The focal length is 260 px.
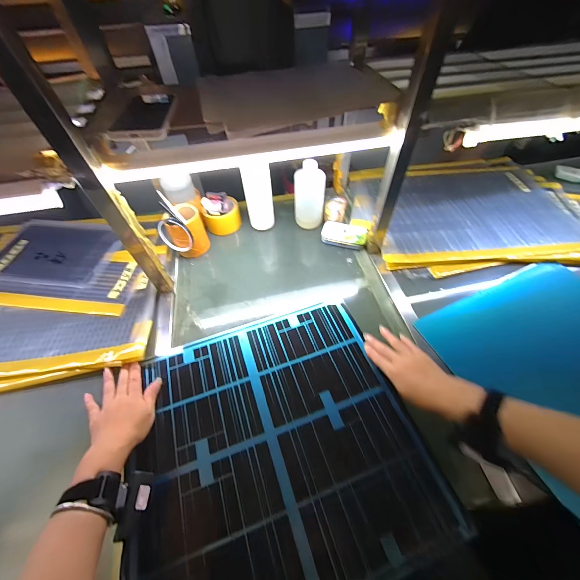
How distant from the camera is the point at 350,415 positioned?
0.442 m

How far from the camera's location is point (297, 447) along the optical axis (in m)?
0.418

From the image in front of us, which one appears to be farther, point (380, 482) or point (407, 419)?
point (407, 419)

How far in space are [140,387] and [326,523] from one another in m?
0.363

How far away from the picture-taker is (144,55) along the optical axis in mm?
1036

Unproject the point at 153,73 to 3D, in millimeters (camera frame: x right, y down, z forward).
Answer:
(-560, -887, 1081)

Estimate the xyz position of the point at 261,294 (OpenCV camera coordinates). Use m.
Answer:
(-0.065, 0.011, 0.605)

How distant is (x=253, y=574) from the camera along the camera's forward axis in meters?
0.333

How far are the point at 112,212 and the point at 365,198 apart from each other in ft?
2.032

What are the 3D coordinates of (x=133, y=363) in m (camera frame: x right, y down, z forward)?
(-0.290, 0.138, 0.490)

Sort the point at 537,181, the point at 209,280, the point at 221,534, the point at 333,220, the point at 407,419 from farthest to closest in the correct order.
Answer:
the point at 537,181
the point at 333,220
the point at 209,280
the point at 407,419
the point at 221,534

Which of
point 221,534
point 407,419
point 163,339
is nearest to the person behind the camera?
point 221,534

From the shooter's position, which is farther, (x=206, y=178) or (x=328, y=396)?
(x=206, y=178)

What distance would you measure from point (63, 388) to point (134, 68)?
1.220 meters

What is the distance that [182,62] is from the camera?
42.37 inches

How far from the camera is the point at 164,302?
59.4cm

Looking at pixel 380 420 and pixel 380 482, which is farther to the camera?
pixel 380 420

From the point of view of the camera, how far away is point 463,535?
357mm

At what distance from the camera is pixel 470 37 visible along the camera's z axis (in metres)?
1.045

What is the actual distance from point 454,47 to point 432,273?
1163 millimetres

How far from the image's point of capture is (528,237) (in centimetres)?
66.5

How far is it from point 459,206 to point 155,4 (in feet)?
4.869

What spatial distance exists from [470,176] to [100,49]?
3.159 ft
